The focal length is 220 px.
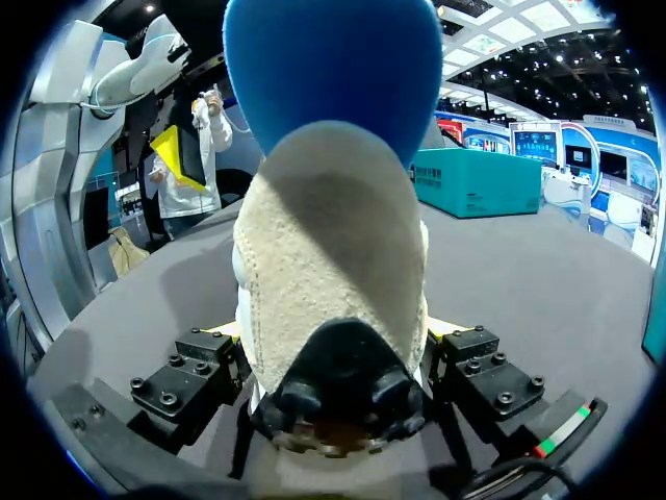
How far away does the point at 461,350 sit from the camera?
0.206 feet

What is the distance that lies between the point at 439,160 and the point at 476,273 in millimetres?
323

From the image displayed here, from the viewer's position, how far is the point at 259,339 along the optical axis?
6.1 cm

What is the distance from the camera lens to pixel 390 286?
0.063 metres

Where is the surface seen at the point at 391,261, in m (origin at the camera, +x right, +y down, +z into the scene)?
(0.016, 0.007, 0.064)

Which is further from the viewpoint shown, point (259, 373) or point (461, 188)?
point (461, 188)

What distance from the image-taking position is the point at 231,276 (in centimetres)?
23.8

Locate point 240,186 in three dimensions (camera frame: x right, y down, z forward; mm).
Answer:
(-1159, -631, 2418)

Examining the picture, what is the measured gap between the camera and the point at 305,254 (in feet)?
0.199

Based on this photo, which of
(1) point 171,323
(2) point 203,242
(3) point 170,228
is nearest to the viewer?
(1) point 171,323

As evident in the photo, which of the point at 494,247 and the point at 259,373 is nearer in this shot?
the point at 259,373

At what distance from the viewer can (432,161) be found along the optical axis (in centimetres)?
46.6

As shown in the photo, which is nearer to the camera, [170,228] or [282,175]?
[282,175]

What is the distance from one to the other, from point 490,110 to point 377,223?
7.660 meters

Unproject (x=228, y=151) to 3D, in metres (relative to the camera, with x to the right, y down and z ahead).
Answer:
(-1.329, -1.071, 2.302)

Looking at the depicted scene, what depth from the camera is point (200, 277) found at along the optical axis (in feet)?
0.769

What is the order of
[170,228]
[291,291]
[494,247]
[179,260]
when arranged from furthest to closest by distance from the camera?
[170,228] → [179,260] → [494,247] → [291,291]

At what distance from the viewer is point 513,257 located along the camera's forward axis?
0.718ft

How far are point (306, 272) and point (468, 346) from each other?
6.4 centimetres

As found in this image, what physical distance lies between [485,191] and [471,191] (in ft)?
0.127

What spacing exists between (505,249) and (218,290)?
0.367 meters

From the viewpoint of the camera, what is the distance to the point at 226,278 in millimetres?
233

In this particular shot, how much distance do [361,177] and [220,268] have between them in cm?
26.0
